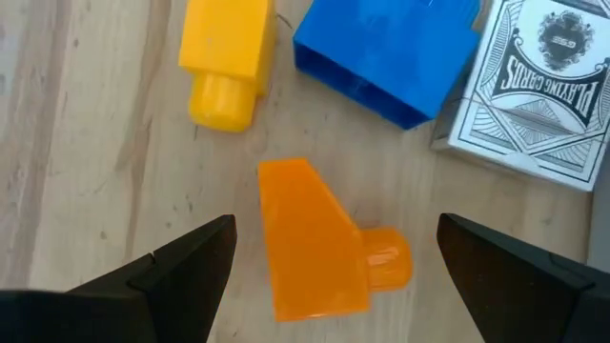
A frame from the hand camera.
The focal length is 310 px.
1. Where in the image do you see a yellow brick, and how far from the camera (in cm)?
(229,57), 11.8 centimeters
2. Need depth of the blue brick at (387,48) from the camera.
11.8 centimeters
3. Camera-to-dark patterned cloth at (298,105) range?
I can't answer that: there isn't a dark patterned cloth in the photo.
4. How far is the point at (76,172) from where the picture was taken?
14.8 centimeters
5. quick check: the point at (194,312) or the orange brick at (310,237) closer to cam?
the point at (194,312)
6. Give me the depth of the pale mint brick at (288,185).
I don't see any pale mint brick in this image.
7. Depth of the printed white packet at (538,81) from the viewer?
13.1 centimeters
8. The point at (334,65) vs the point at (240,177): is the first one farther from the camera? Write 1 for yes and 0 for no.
0
